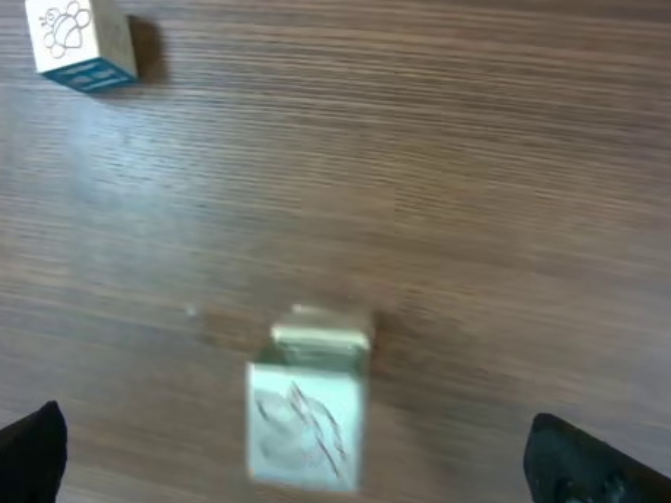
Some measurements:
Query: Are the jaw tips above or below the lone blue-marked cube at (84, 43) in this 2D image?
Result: In the 2D image, the jaw tips are below the lone blue-marked cube at (84, 43).
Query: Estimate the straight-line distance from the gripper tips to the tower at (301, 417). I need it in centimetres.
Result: 2.7 centimetres in a straight line.
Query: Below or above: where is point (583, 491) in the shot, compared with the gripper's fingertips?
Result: In the shot, point (583, 491) is below the gripper's fingertips.
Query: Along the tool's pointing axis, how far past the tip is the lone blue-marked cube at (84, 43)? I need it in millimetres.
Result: I'd say 136 millimetres.
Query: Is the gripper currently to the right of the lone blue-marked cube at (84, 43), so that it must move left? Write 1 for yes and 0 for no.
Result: 1
